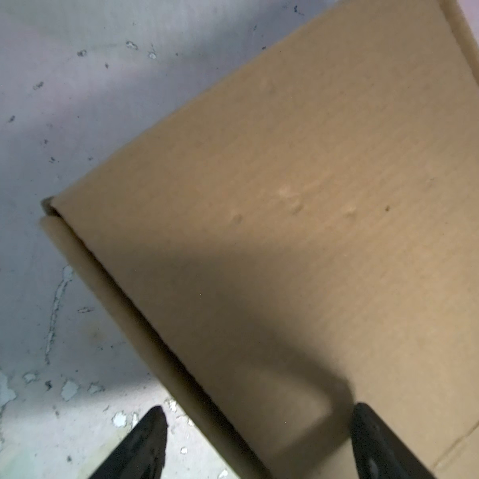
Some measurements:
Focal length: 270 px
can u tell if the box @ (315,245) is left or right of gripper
That's right.

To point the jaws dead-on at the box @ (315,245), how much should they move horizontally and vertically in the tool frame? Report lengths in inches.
Shift 0.8 in to the right and 2.0 in up.

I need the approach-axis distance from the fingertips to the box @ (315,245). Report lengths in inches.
Approx. 0.9 in.

